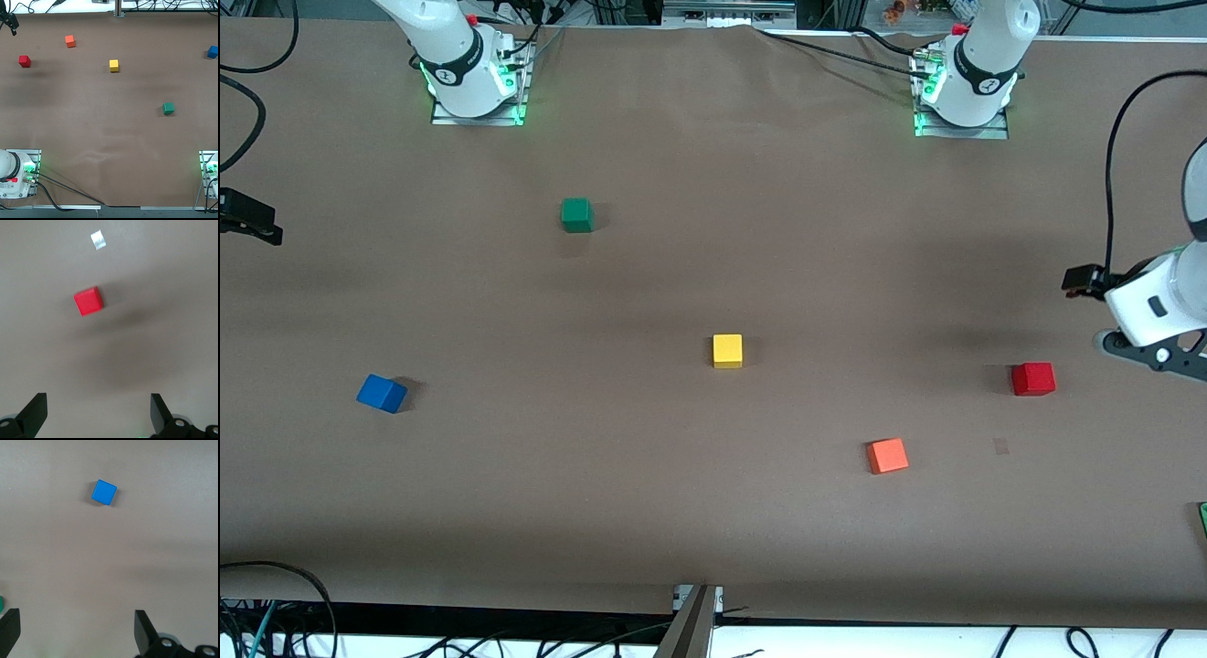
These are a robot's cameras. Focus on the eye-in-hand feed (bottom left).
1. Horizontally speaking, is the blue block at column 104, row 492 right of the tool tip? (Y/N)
Y.
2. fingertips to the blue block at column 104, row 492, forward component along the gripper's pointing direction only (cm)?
Approx. 34.0cm.
